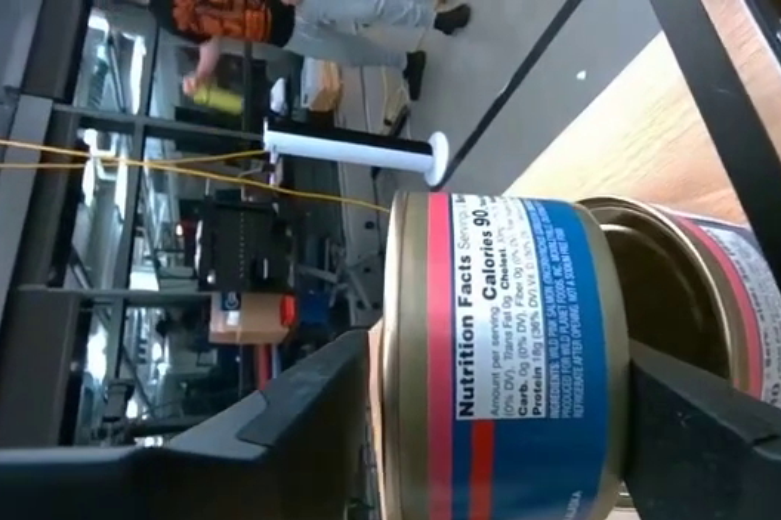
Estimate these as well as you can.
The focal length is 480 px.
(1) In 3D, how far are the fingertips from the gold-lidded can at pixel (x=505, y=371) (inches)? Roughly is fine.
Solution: 1
